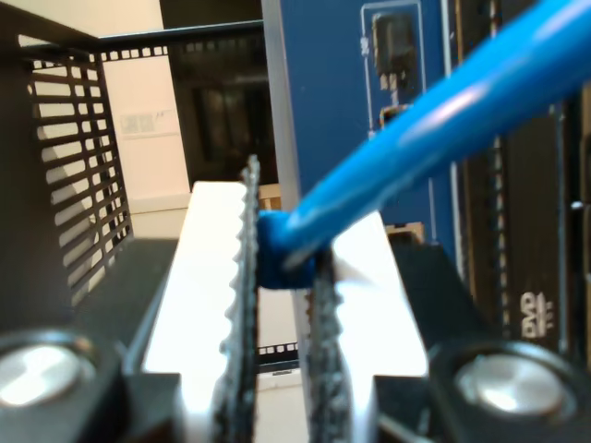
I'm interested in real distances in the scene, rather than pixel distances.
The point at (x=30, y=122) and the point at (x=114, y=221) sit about 16.5 cm from each other.
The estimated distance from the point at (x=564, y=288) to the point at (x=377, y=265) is 9.3 cm.
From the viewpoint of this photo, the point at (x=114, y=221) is 52.1 cm away.
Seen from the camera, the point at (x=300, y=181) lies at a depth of 16.2 cm.
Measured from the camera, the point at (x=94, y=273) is 44.5 cm away.
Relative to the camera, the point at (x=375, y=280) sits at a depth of 8.4 cm.
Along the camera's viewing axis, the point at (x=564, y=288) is 15.7 cm out.
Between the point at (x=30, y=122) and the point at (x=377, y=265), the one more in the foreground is the point at (x=377, y=265).
